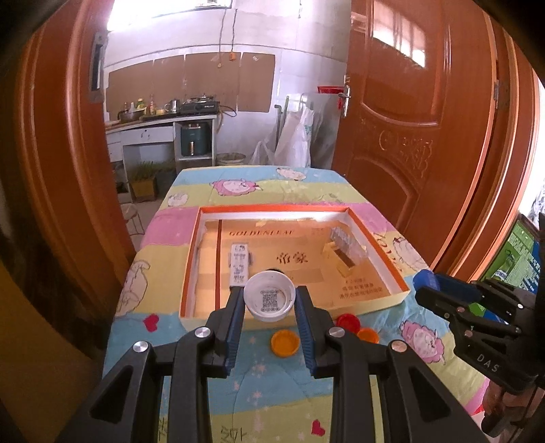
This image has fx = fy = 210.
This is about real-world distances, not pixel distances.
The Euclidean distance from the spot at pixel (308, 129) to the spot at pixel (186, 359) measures 64.1 in.
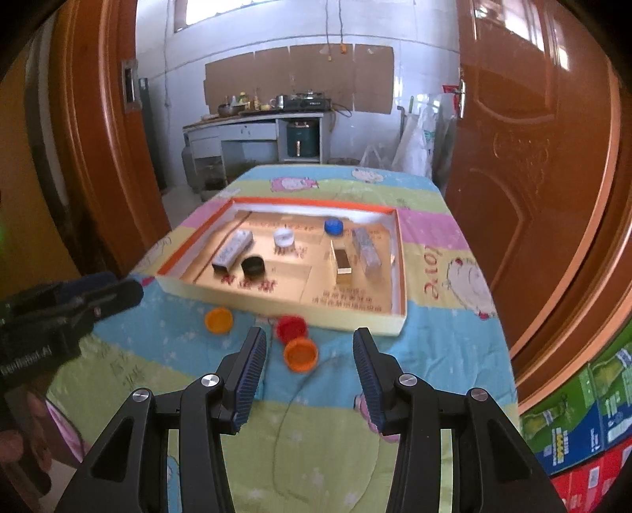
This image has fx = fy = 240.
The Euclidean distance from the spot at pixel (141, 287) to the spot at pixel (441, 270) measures 13.4 in.
